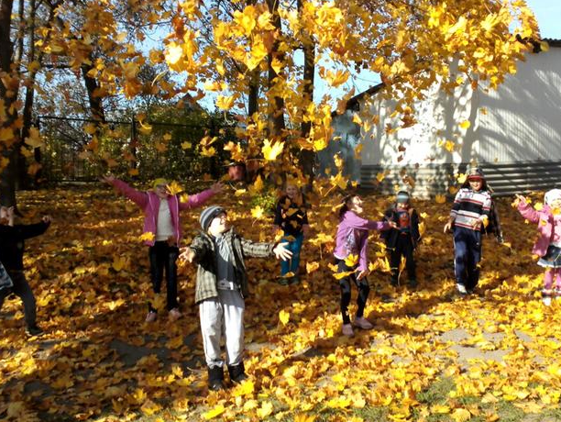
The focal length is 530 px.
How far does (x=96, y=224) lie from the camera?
1154 cm

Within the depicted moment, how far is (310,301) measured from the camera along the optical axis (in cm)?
765

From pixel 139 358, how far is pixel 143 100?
17.6 m

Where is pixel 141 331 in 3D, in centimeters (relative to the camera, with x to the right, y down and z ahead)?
(-174, 152, 671)

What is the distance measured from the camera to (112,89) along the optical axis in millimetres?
7061

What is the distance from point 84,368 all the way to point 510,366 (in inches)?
170

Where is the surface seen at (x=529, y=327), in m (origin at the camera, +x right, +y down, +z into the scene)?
(2.92, 1.37, 6.00)

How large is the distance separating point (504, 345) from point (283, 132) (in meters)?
5.38

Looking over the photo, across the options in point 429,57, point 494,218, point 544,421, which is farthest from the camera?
point 429,57

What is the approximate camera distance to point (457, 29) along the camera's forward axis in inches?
249

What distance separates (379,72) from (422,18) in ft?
19.1

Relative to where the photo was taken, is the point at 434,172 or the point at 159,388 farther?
the point at 434,172

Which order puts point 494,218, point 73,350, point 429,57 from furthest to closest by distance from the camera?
point 429,57
point 494,218
point 73,350

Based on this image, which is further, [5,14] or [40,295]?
[5,14]

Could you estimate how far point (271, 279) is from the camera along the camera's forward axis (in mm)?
8685

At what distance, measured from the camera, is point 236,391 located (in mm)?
4653

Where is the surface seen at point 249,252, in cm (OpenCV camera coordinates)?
(-28, 39, 492)

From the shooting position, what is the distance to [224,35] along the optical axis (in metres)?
5.31

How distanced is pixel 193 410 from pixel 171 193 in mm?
3211

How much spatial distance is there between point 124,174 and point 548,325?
14556mm

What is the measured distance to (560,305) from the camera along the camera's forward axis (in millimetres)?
6788

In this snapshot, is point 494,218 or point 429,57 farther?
point 429,57

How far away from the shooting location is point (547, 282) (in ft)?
22.7
